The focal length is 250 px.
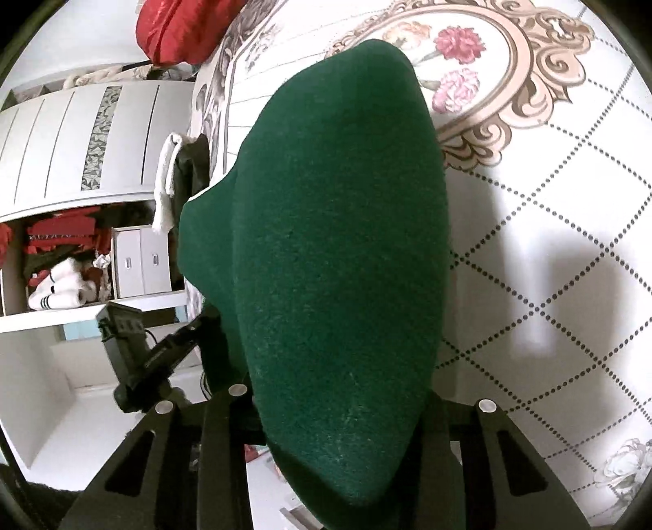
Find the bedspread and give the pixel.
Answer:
[550, 245]

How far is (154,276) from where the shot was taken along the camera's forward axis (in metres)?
1.489

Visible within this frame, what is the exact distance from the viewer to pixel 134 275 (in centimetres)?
138.2

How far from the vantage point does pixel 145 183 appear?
1264 mm

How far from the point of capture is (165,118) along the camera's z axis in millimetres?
1281

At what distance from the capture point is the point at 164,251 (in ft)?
5.037

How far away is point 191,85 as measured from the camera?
139.1 cm
